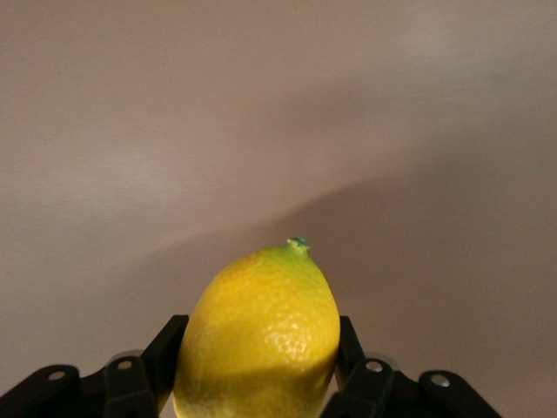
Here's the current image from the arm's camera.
- Guess how far the lemon at pixel column 265, row 297 is from the lens.
A. 11.4 centimetres B. 7.9 centimetres C. 5.5 centimetres
- A.
- What's the spatial distance between the point at column 432, row 274 and the lemon at pixel column 265, row 297?
A. 12.3 centimetres B. 29.3 centimetres C. 19.0 centimetres
- C.
- From this vantage point, how far off is the point at column 289, row 119?
A. 15.3 centimetres B. 23.5 centimetres
- B.
- distance camera the point at column 398, row 46
A. 11.3 centimetres B. 22.7 centimetres C. 5.6 centimetres D. 45.9 centimetres
- B.
- Checking: how far is the point at column 319, row 245 from my camera right now?
A. 25.2 centimetres B. 2.9 centimetres C. 6.0 centimetres D. 12.2 centimetres
- A.
- If you measured from the camera, how much farther would the point at column 432, row 274 be than the point at column 257, row 359?
A. 26.5 centimetres B. 15.2 centimetres
- B.
- Need depth of the point at column 73, row 61 from the camera.
A. 126.7 centimetres B. 39.9 centimetres C. 71.1 centimetres D. 22.4 centimetres
- D.
